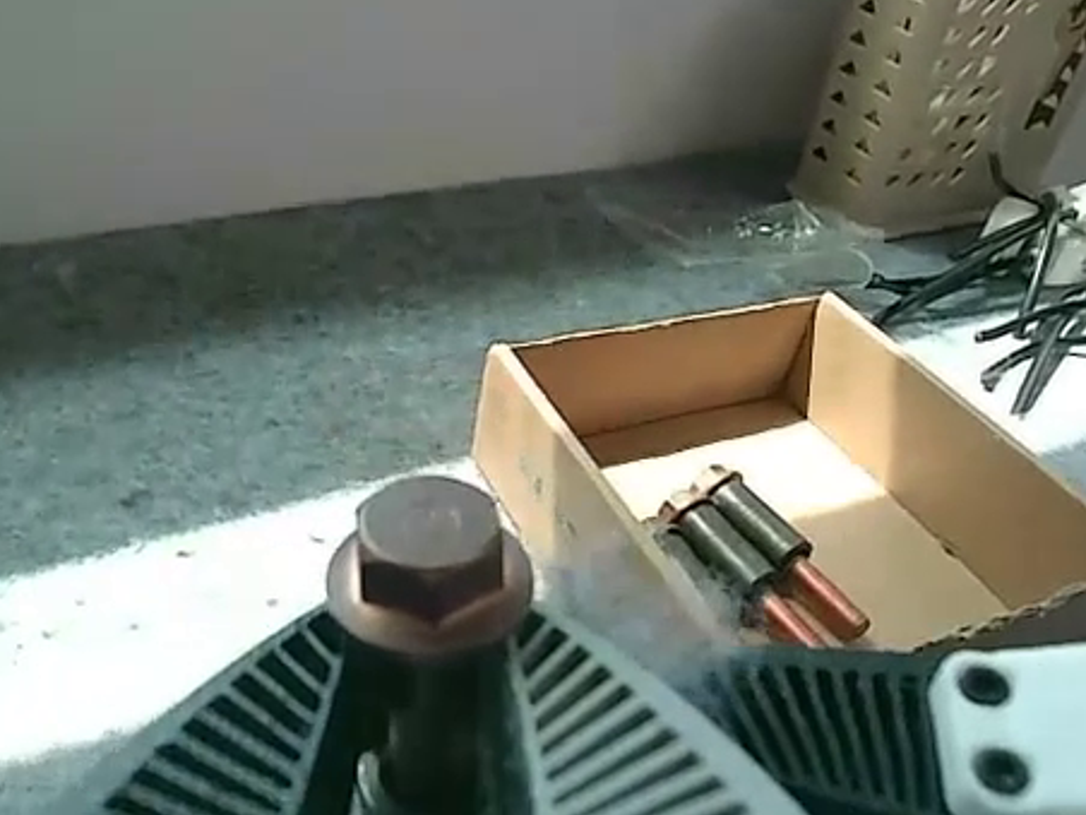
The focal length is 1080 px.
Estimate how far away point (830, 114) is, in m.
0.57
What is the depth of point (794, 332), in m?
0.43
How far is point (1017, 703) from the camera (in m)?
0.12
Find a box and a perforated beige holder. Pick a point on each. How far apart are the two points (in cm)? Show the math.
Box: at (945, 530), depth ≈ 38.7 cm
Perforated beige holder: at (976, 32), depth ≈ 51.1 cm
Difference in the image plane ≈ 23.4 cm
Depth difference = 51.1 - 38.7 = 12.4 cm
Distance = √(difference in the image plane² + depth difference²) = √(23.4² + 12.4²) = 26.5 cm
